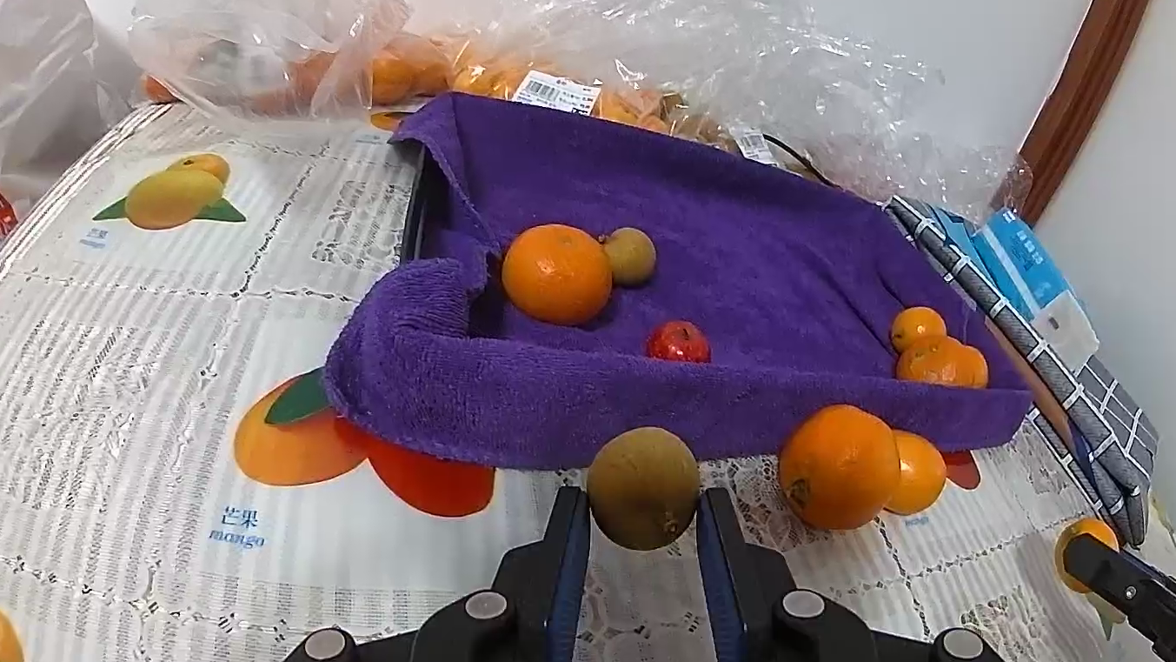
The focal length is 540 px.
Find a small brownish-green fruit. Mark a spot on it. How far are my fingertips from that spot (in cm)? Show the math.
Where the fingertips would meet: pixel (641, 506), depth ≈ 13.1 cm
Small brownish-green fruit: pixel (644, 488), depth ≈ 11.2 cm
Forward = object depth − fingertip depth = 11.2 − 13.1 = -1.9 cm
Right of the fingertips ≈ 0.1 cm
Down from the fingertips ≈ -0.9 cm
Distance = √(forward² + right² + down²) = √((-1.9)² + 0.1² + (-0.9)²) = 2.1 cm
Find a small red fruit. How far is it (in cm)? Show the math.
Location: (679, 343)
Edges: (648, 338), (707, 343)
Size in pixels = √((707 − 648)² + (343 − 338)²) = 59 px
Actual size ≈ 2.1 cm
Distance from the camera = focal length × actual size ÷ size in pixels = 540 × 2.1 ÷ 59 = 19.2 cm
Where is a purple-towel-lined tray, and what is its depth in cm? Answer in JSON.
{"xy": [738, 251], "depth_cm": 30.2}
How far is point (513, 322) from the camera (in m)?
0.188
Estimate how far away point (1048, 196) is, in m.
0.574
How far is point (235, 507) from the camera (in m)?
0.110
